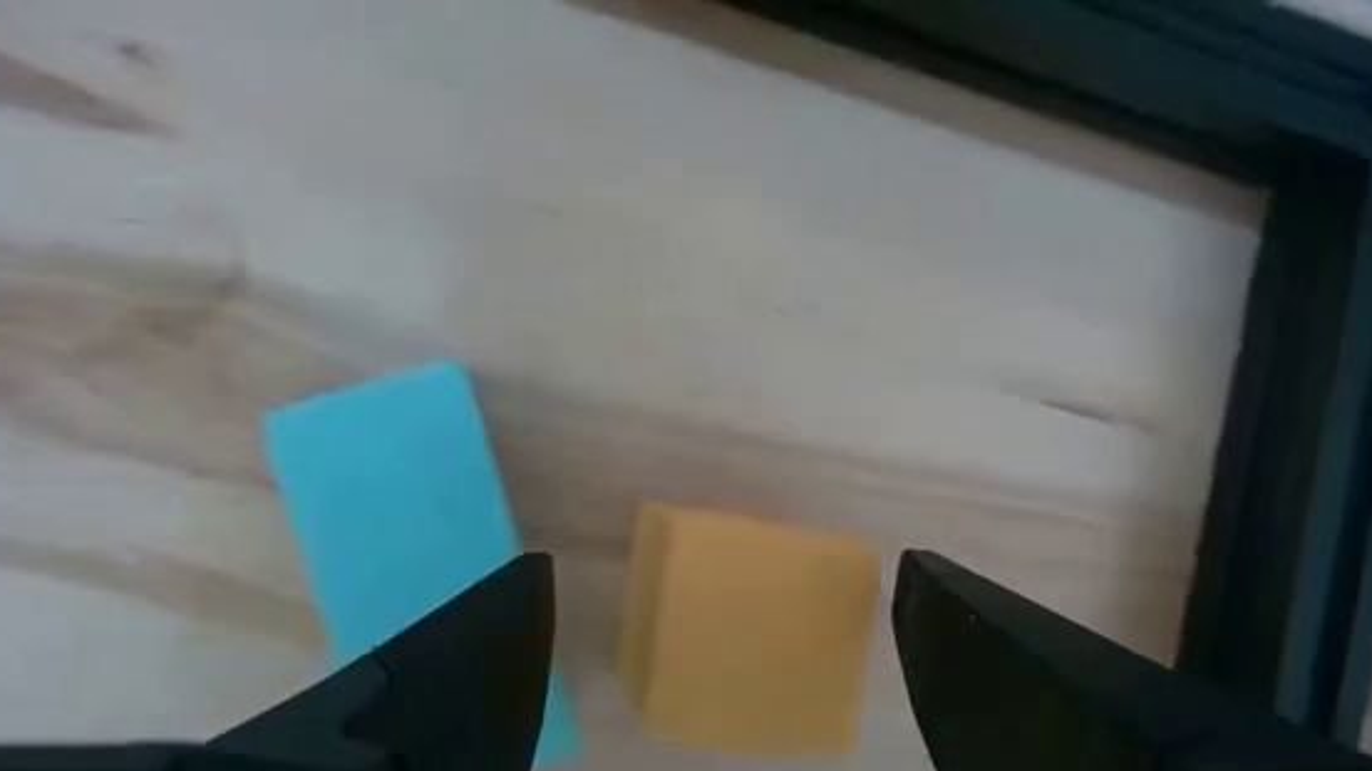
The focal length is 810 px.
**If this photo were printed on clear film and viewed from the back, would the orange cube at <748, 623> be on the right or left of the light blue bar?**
left

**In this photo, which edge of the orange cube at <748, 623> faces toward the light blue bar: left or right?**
left

